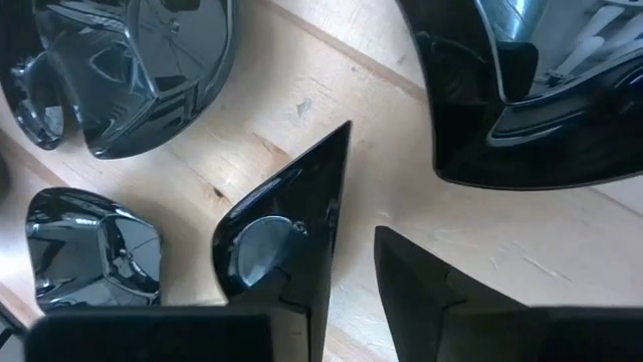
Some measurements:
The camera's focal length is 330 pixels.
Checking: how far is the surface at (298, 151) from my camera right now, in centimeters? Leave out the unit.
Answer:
11.9
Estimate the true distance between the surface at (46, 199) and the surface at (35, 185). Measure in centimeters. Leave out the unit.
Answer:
7.4
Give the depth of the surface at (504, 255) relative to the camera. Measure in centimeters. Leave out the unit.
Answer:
10.2
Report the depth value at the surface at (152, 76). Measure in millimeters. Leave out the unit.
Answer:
114
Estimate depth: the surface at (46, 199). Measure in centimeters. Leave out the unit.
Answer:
14.9
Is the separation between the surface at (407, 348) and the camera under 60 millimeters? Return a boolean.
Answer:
False
